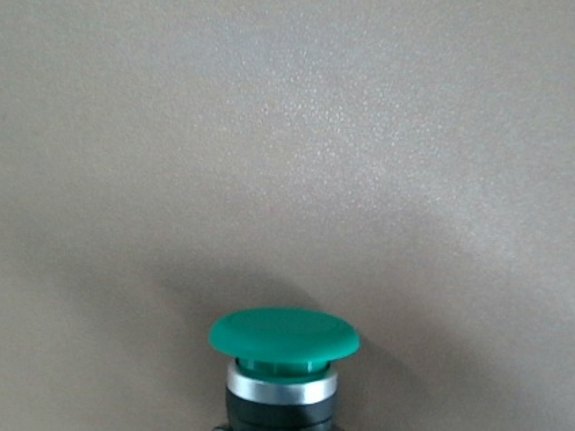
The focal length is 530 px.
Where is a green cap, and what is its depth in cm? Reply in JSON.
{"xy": [277, 344], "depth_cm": 12.8}
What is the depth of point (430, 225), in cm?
15.1
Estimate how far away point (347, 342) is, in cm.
13.6
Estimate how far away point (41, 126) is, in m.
0.158
